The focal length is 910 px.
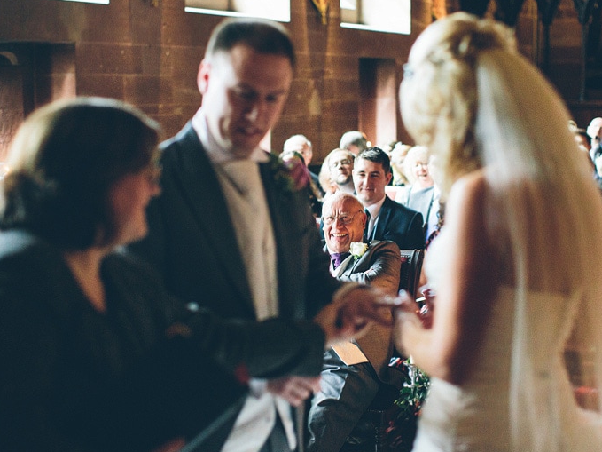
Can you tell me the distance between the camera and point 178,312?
1.71 metres

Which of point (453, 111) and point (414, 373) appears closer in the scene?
point (453, 111)

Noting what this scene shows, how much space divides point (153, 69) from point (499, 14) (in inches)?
337

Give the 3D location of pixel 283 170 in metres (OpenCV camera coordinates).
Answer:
(-0.04, -0.12, 2.02)

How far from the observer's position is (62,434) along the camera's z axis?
1438 mm

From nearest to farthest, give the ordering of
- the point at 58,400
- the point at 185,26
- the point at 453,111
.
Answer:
the point at 58,400 < the point at 453,111 < the point at 185,26

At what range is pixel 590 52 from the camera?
19.2 metres

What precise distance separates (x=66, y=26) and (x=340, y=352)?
4827 mm

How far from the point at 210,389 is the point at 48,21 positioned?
6446 mm

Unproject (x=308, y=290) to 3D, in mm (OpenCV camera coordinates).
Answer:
(19, 150, 2125)

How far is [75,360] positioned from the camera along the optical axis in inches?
57.8

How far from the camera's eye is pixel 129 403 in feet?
5.03

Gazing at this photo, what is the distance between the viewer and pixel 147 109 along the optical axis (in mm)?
8670

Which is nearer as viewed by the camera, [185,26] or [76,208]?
[76,208]

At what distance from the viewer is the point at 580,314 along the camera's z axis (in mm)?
1927

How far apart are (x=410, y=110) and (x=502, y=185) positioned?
263 mm

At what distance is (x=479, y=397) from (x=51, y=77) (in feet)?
22.0

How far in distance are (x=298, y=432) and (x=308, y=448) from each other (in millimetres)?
1836

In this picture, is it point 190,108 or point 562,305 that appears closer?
point 562,305

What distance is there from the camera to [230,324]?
1771 millimetres

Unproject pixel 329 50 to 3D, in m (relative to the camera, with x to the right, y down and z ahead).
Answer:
(0.35, -2.19, 11.38)

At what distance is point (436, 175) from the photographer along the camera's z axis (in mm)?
1978

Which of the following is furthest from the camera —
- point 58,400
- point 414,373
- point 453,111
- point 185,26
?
point 185,26
